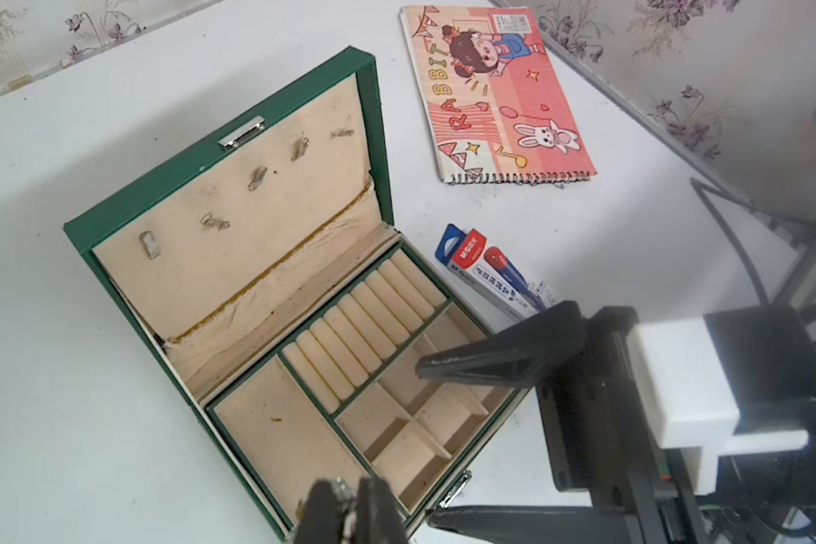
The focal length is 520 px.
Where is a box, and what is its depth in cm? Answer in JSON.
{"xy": [286, 307], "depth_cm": 44.3}
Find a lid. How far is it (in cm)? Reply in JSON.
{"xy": [204, 224], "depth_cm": 34.8}
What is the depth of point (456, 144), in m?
0.618
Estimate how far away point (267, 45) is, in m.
0.667
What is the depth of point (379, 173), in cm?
44.4
